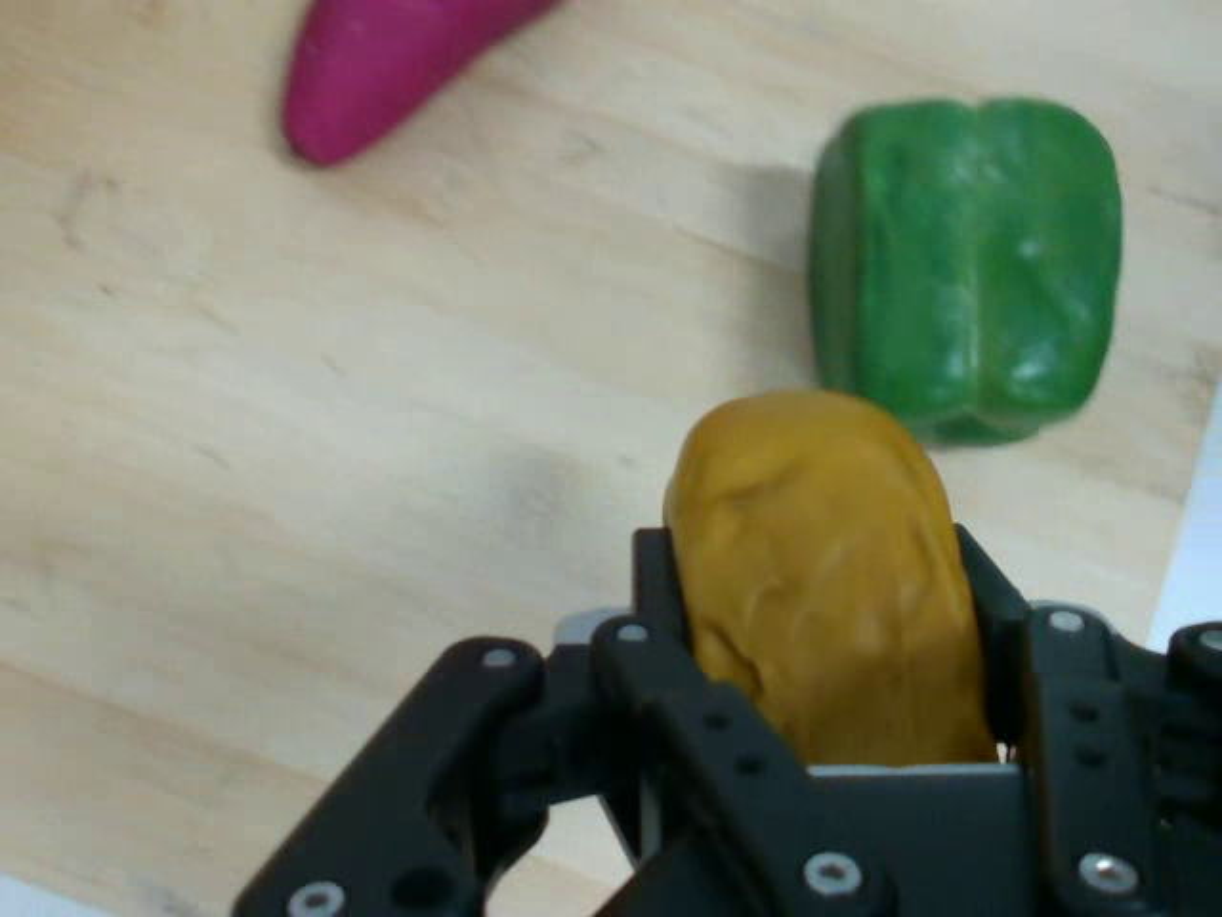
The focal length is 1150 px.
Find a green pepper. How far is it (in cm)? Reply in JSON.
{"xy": [965, 224], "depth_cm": 26.1}
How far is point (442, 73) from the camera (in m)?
0.296
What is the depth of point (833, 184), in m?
0.286
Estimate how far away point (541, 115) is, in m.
0.321
